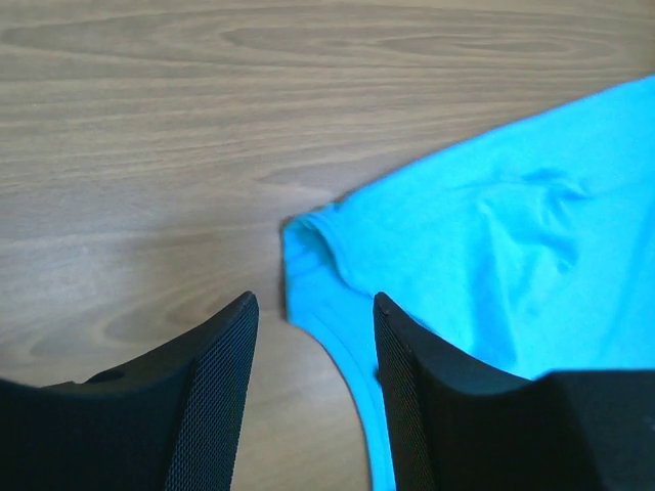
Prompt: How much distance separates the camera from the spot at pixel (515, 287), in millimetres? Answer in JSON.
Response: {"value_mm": 335}

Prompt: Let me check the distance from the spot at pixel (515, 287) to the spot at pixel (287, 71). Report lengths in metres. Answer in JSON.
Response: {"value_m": 0.248}

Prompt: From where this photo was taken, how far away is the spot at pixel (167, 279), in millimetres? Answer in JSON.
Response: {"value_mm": 240}

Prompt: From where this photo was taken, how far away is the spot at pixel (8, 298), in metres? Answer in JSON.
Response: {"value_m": 0.210}

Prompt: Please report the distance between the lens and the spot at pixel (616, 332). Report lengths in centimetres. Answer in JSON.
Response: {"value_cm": 39.3}

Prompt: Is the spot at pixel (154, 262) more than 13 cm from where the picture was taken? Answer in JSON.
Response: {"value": true}

